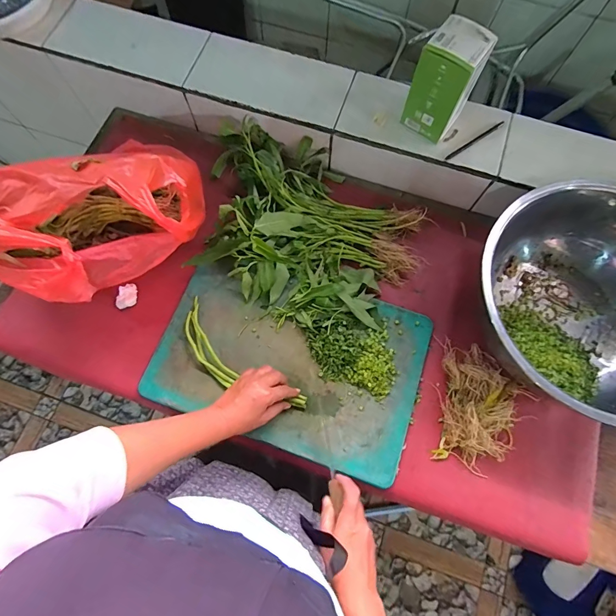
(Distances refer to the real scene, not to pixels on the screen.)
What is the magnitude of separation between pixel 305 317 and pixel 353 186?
1.019 feet

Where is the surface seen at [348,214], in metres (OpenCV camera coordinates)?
(0.080, -0.185, 0.711)

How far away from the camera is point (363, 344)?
628 mm

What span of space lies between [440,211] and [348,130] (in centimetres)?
24.0

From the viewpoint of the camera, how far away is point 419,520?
1.19 metres

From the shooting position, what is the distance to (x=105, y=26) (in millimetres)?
718

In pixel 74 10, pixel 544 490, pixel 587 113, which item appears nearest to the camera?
pixel 544 490

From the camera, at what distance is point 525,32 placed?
1.21 meters

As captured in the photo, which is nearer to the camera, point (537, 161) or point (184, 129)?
point (537, 161)

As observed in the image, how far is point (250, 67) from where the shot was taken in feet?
2.34

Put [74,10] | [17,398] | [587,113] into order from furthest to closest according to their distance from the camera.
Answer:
[587,113] → [17,398] → [74,10]

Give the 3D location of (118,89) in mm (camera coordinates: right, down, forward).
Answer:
(-397, -459, 757)

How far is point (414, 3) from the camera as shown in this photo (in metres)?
1.32

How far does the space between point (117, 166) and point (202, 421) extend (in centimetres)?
35.7

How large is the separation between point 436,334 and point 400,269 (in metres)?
0.14

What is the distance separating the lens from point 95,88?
0.77 meters

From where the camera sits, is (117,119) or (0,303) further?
(117,119)

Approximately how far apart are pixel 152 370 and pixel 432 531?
107.5cm

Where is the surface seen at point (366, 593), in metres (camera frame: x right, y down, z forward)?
(0.069, 0.335, 0.423)

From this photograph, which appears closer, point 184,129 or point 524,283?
point 524,283

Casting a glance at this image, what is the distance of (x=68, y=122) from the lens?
1.07m

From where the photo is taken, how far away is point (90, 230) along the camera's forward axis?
61.2cm

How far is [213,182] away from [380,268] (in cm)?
39.1
